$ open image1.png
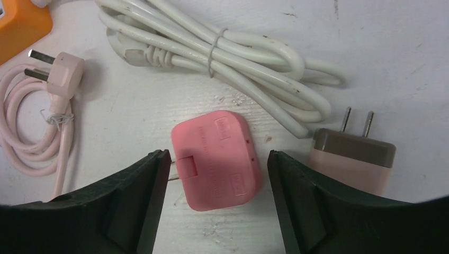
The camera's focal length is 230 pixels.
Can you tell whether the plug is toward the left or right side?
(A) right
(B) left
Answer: A
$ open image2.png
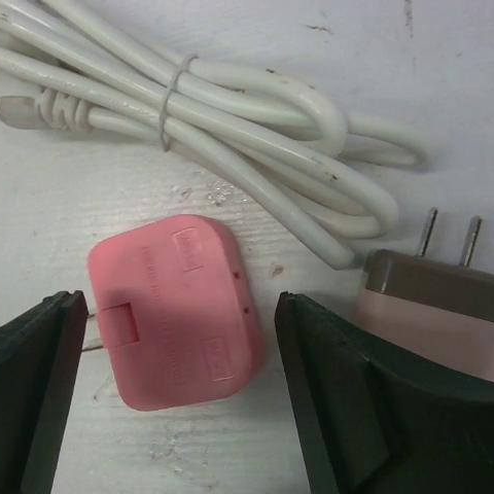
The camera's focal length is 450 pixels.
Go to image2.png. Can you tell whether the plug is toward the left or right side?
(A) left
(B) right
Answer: B
